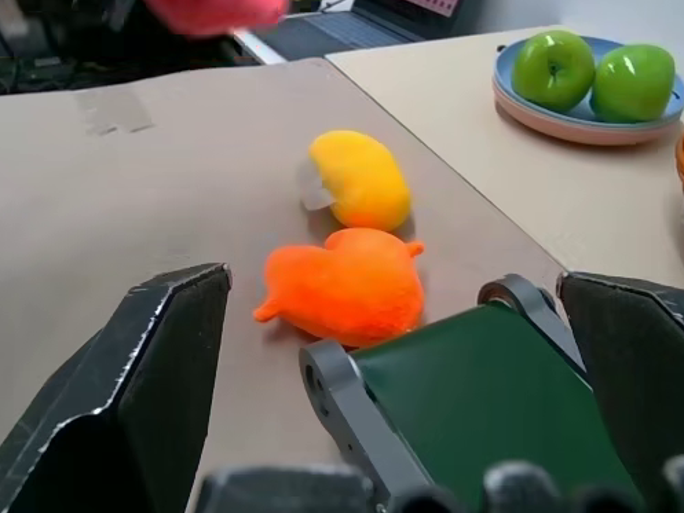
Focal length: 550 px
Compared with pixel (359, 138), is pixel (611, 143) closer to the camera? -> No.
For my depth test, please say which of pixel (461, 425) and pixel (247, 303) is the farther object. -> pixel (247, 303)
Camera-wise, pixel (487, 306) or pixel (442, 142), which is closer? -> pixel (487, 306)
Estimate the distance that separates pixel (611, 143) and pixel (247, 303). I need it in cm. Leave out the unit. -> 37.3
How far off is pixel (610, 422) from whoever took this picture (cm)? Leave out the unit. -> 8.6
